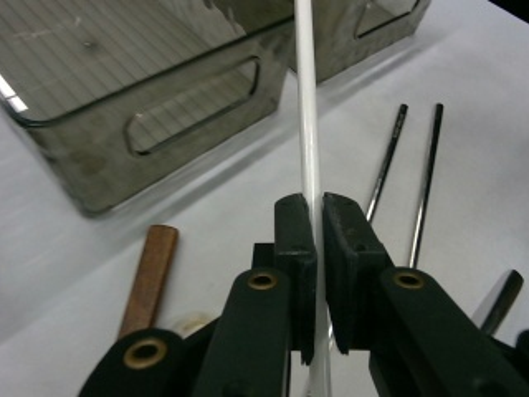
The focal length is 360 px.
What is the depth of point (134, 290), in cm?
17.0
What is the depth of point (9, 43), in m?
0.25
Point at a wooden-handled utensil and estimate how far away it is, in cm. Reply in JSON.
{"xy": [149, 275], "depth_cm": 17.5}
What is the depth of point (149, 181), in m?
0.20
